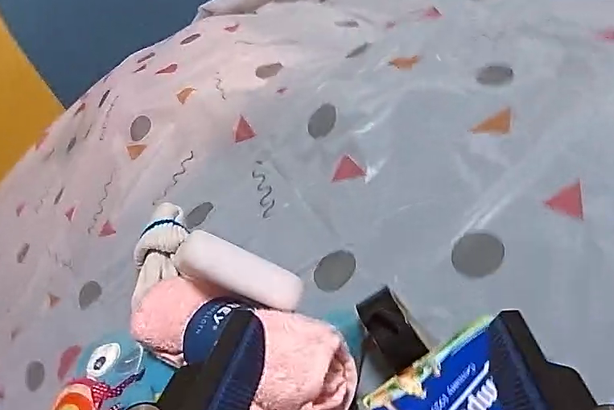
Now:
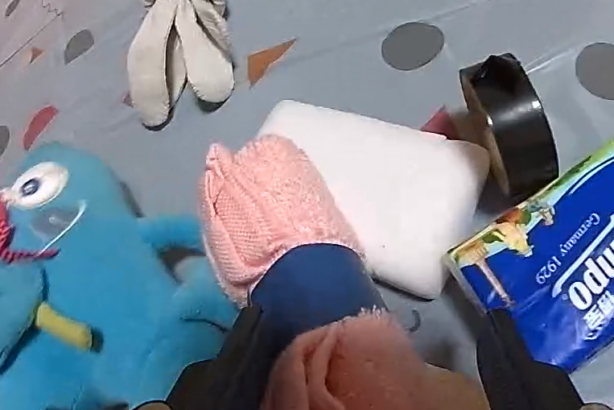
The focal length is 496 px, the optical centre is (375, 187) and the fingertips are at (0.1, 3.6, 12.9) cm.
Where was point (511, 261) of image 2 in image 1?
[410, 401]
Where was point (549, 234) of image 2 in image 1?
[437, 381]
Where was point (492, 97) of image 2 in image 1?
[378, 329]
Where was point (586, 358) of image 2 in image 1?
out of view
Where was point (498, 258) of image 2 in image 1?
[401, 400]
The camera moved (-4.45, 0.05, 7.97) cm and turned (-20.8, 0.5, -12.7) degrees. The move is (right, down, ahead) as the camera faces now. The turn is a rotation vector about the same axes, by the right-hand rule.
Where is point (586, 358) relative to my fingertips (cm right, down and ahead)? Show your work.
Same point in image 1: out of view, so can't triangulate
Estimated depth: about 12.5 cm
Right of the camera: about 6.0 cm
Down from the camera: about 4.8 cm
From the fingertips = (right, down, depth) - fingertips = (6.0, 4.8, 12.5) - (0.1, 3.6, 12.9) = (5.9, 1.2, -0.4) cm
Between the fingers? no
